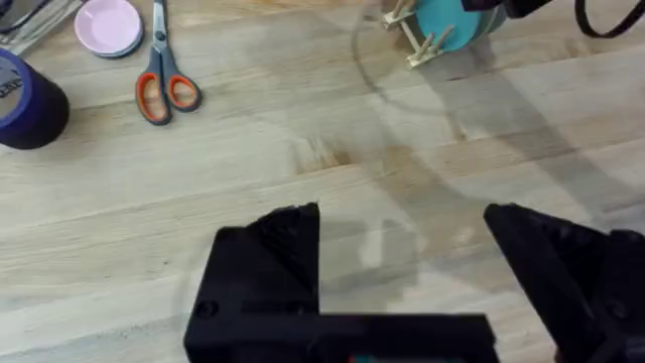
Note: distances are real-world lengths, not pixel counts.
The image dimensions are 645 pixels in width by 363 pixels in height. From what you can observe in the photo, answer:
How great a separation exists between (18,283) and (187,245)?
0.194 metres

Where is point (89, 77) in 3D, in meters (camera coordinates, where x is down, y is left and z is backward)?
(-0.139, 0.297, -0.472)

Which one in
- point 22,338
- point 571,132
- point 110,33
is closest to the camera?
point 22,338

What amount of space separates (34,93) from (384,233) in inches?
16.95

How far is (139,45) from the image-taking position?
48.4 cm

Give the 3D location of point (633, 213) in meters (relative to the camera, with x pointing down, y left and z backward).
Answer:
(0.039, -0.434, -0.507)

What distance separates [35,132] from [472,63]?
22.23 inches

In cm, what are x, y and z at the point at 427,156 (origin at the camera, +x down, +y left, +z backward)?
(-3.8, -14.6, -49.4)

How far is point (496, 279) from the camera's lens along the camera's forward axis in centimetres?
47.6

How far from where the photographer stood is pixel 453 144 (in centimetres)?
50.0

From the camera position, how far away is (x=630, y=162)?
0.518m

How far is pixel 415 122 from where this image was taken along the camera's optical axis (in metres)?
0.501

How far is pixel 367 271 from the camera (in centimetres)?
46.3

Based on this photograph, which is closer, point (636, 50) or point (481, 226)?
point (481, 226)

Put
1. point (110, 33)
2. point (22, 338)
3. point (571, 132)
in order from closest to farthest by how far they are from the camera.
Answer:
point (22, 338) → point (110, 33) → point (571, 132)

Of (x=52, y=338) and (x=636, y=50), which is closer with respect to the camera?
(x=52, y=338)

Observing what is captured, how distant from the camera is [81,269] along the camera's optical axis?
0.434 metres

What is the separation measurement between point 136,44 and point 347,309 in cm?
43.3

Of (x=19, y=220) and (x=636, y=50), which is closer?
(x=19, y=220)

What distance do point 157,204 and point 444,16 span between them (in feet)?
1.423

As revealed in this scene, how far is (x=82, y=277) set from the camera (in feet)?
1.420

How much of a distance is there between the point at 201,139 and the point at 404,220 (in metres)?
0.283

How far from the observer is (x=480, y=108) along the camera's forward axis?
51.2 centimetres
